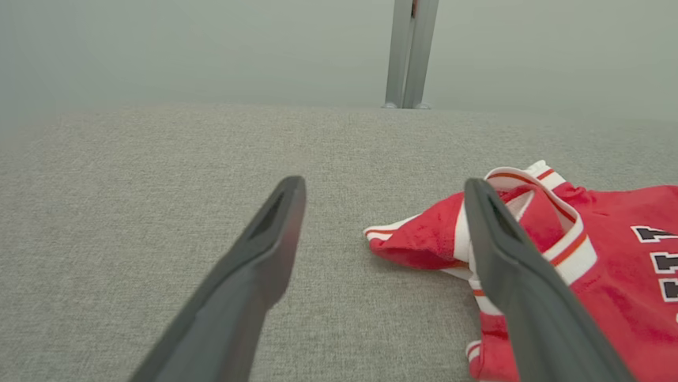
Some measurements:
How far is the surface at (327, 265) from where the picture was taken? 9.4 in
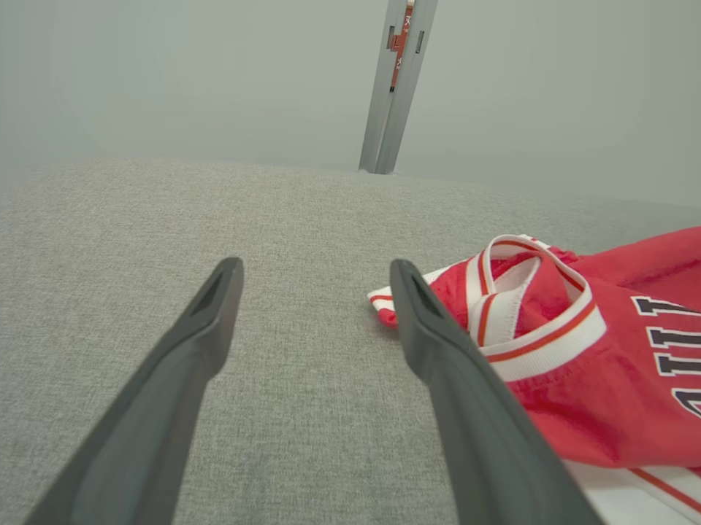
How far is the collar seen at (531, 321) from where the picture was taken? 7.1 in
